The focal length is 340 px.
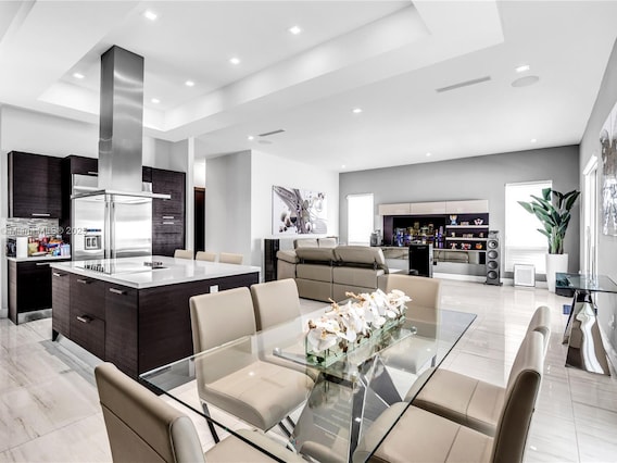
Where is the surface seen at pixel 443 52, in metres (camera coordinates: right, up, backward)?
(1.21, 1.60, -3.11)

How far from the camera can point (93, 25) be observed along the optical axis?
8.86 feet

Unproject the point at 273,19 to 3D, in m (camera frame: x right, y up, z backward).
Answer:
(-0.32, 1.90, -3.03)

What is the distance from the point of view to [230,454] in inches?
46.9

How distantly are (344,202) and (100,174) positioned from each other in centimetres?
773

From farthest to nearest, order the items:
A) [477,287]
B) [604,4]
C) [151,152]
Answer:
[477,287] > [151,152] > [604,4]

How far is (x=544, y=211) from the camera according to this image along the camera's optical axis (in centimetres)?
665

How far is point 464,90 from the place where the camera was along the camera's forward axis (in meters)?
4.41

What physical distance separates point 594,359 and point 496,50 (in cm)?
301

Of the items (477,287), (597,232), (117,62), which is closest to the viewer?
(117,62)

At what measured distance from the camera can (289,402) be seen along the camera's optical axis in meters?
1.52

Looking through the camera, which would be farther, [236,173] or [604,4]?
[236,173]

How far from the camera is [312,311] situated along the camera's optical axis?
202 inches

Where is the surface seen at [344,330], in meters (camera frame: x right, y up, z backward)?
(0.17, -0.47, -1.61)

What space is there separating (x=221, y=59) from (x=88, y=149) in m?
3.03

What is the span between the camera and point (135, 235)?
16.9 ft

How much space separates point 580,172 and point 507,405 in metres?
8.04

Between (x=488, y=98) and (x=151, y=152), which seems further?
(x=151, y=152)

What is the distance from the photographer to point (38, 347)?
345cm

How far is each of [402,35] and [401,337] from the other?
2532 mm

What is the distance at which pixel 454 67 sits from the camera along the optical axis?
377 centimetres

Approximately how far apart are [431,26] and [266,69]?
196 centimetres

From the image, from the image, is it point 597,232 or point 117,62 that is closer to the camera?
point 117,62
